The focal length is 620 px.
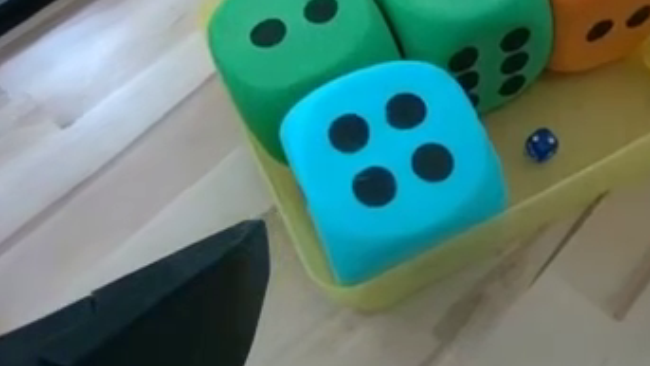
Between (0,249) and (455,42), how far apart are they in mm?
265

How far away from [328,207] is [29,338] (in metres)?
0.172

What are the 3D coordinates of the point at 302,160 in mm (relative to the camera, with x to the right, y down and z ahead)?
(-8, -9, 250)

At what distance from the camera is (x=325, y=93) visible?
0.260m

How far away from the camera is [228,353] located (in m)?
0.097

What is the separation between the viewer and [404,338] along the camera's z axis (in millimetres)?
301

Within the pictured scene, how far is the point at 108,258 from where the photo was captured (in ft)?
1.148

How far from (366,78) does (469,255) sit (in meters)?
0.097

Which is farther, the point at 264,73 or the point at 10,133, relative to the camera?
the point at 10,133

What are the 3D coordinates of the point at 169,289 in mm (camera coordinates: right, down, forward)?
(-19, 13, 83)

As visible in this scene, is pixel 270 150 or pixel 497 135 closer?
pixel 270 150

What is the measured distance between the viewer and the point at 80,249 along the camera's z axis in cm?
35.6

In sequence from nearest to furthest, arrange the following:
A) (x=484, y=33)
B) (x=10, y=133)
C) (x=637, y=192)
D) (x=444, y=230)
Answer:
(x=444, y=230) → (x=484, y=33) → (x=637, y=192) → (x=10, y=133)

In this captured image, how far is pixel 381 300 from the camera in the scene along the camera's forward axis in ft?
0.941

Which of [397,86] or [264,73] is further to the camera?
[264,73]

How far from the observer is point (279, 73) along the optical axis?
0.920 feet

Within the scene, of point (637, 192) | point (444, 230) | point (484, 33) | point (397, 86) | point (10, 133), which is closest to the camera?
point (444, 230)

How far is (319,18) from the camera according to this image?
28.7 centimetres

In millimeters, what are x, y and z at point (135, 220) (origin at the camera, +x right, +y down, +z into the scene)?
(-100, 19, 357)

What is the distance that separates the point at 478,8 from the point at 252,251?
214mm

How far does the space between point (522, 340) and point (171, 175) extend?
21.0 cm

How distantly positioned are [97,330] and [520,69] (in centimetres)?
28.0

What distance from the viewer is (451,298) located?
30.4cm
